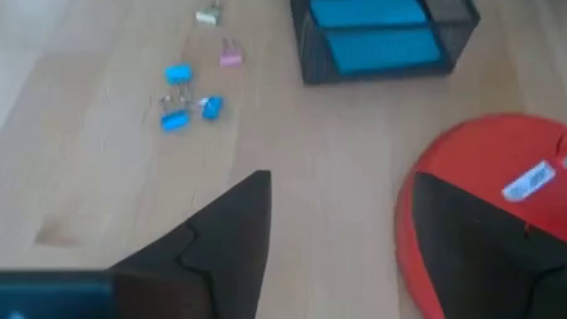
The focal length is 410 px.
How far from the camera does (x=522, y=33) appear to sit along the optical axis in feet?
1.002

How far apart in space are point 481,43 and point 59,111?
296 mm

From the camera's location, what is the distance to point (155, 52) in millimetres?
286

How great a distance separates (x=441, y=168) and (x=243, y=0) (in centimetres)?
19.8

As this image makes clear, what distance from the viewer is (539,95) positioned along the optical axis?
0.904 ft

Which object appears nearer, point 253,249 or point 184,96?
point 253,249

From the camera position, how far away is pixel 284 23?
0.304 meters

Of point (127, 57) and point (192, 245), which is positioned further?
point (127, 57)

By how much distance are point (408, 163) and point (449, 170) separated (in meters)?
0.034

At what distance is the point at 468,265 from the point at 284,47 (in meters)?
0.239

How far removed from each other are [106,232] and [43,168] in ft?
0.189

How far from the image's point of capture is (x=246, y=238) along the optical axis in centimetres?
9.2

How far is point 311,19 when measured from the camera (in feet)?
0.793

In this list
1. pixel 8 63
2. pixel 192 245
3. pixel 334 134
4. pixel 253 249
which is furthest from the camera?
pixel 8 63

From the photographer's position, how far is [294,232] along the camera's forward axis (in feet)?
0.736

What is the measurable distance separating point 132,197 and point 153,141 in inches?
1.44

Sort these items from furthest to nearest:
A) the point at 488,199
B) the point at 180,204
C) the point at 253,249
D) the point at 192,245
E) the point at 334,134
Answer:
the point at 334,134 > the point at 180,204 > the point at 488,199 > the point at 253,249 > the point at 192,245

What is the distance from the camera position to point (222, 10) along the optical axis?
12.15 inches

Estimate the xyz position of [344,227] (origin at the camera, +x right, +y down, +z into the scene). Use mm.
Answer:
(33, 37, 226)

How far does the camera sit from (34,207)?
22.9cm

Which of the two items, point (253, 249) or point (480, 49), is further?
point (480, 49)

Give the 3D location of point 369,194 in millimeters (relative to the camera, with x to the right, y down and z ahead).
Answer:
(50, 20, 236)

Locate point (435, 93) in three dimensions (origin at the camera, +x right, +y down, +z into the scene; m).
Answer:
(0.103, -0.044, 0.273)
